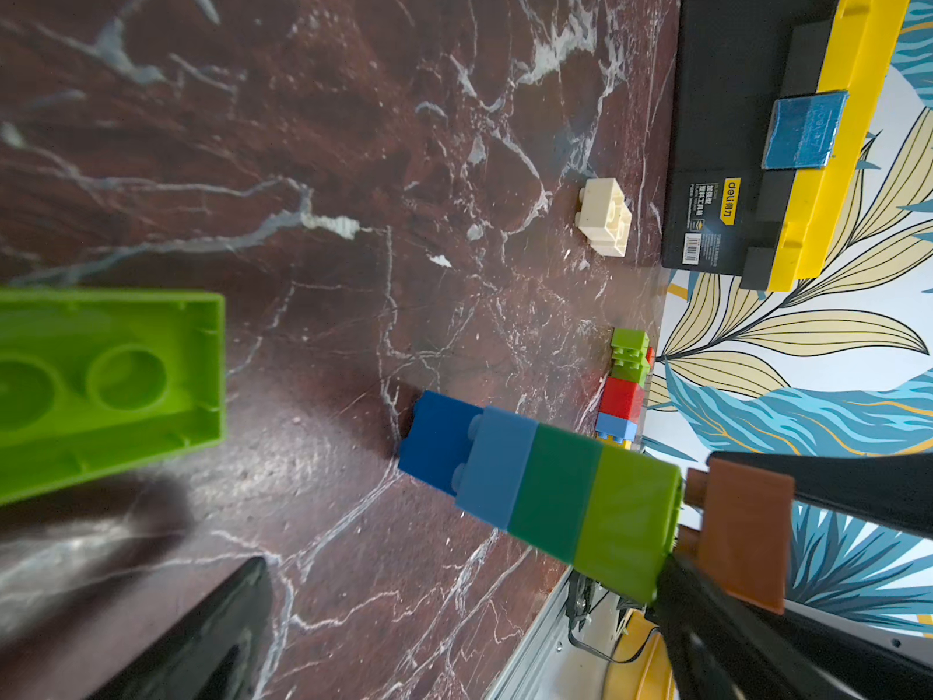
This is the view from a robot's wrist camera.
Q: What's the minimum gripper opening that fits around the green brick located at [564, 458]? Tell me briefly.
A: I'd say 1.9 centimeters.
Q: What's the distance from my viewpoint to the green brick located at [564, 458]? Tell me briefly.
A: About 11.0 centimeters from the camera.
